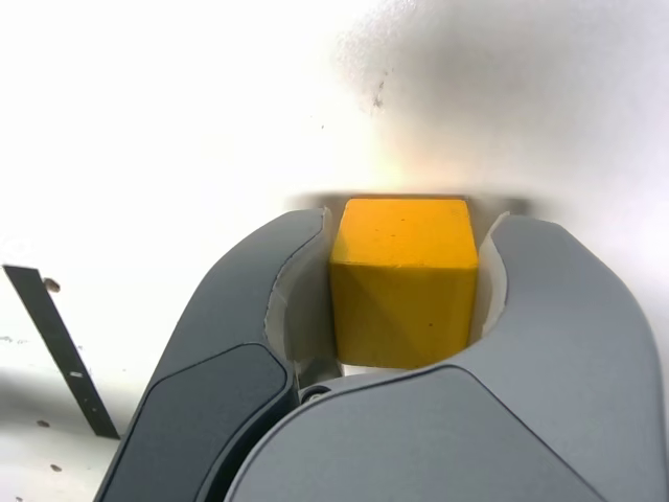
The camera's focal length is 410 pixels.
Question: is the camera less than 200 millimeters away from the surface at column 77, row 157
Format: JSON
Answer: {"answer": true}

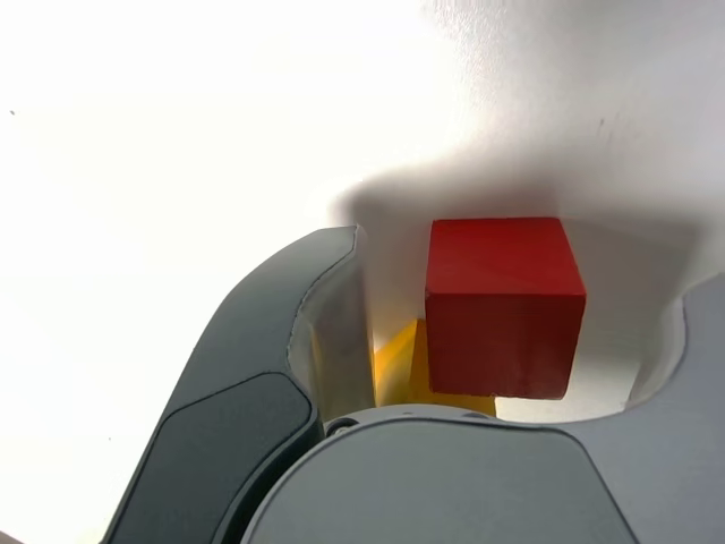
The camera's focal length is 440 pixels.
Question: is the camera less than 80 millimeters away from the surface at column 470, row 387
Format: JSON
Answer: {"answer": false}

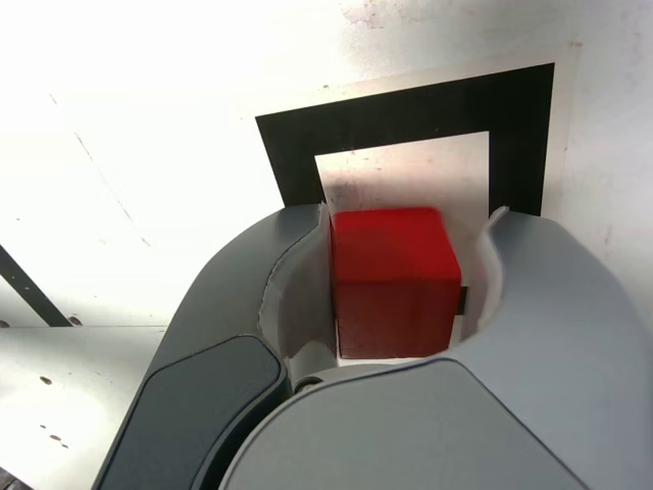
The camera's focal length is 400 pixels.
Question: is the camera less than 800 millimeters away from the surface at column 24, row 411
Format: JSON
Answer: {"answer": true}

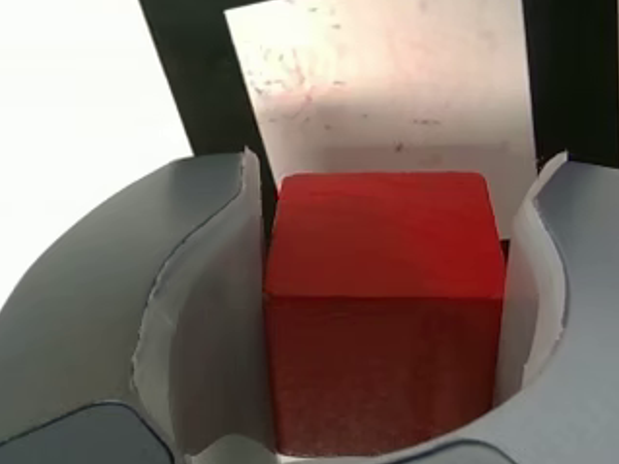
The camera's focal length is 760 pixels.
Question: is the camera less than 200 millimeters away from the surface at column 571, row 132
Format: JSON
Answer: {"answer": true}

